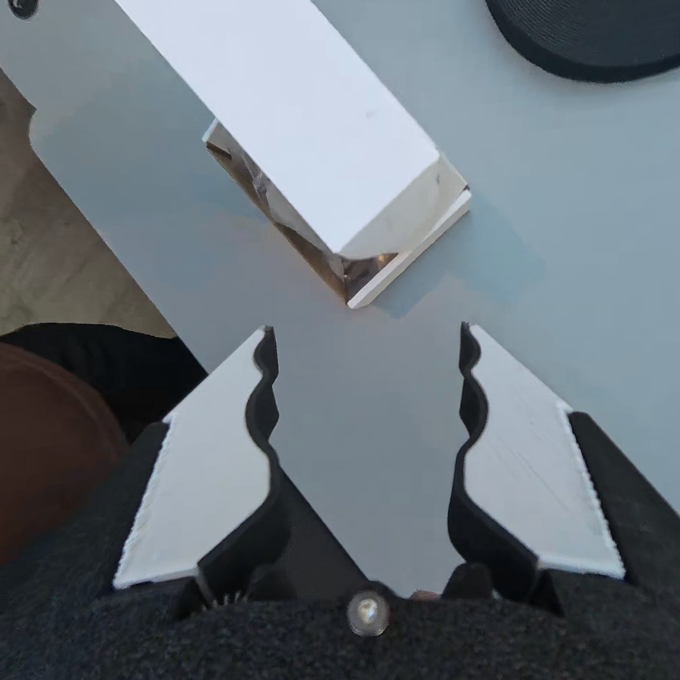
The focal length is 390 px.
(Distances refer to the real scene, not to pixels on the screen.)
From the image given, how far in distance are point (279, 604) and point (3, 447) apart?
0.34 metres

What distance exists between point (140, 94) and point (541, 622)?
1.428 feet

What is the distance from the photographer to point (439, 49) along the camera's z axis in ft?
0.90

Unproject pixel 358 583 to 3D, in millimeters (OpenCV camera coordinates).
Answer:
(20, 235, 355)

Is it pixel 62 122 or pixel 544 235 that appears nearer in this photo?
pixel 544 235

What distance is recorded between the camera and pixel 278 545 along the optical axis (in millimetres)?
72

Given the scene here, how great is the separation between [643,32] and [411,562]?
1.361 feet

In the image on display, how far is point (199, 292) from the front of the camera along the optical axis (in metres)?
0.37

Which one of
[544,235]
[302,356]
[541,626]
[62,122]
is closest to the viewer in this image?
[541,626]

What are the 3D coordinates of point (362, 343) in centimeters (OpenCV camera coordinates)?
(2.1, 0.4, 32.3)

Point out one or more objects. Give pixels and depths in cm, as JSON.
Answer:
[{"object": "table", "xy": [608, 255], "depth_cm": 25.6}]

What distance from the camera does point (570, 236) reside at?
0.26 meters

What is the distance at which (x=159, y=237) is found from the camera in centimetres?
37.0

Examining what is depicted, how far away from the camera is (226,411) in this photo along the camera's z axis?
9.4 centimetres

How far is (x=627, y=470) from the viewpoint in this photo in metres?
0.07

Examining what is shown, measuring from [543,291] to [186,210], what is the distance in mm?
304

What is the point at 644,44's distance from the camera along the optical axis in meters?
0.22

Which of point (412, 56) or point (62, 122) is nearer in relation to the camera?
point (412, 56)
